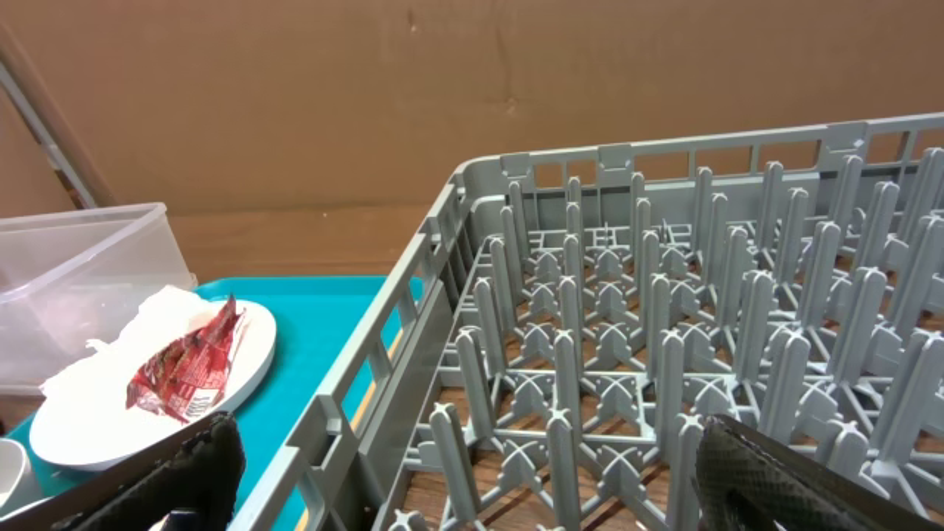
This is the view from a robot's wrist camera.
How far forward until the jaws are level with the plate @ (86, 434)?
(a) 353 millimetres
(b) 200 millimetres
b
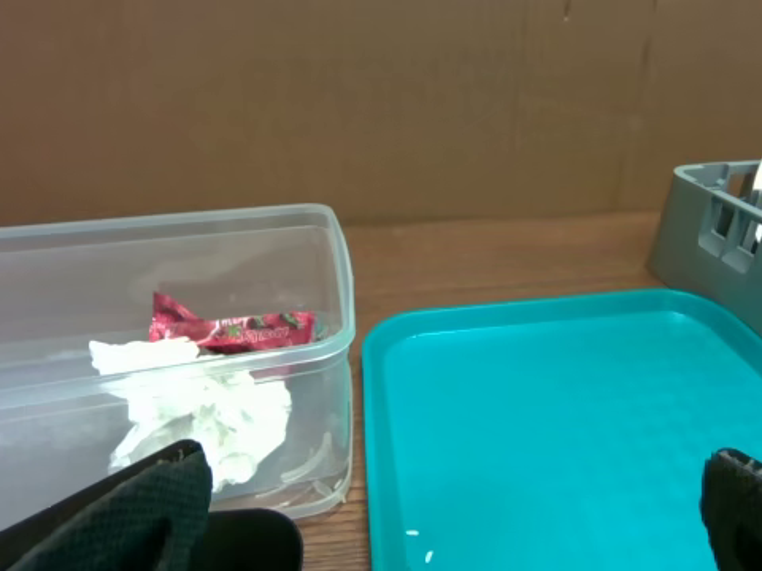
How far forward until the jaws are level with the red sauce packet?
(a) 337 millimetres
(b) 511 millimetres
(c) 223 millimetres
c
